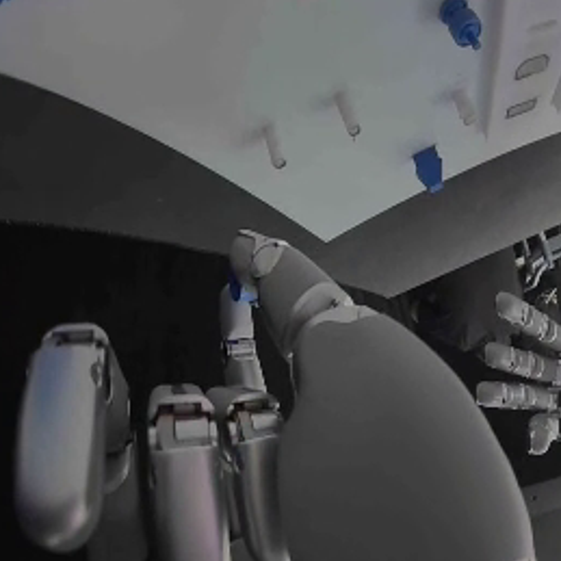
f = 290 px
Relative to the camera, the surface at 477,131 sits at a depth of 183 mm.
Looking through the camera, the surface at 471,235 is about 424 mm away.
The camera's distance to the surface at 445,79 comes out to 138 mm.
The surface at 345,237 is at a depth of 317 mm.
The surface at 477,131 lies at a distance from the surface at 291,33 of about 161 mm.
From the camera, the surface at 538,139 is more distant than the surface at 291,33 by 88 mm.
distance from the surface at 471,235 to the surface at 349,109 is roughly 400 mm
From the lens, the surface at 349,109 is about 139 mm away.
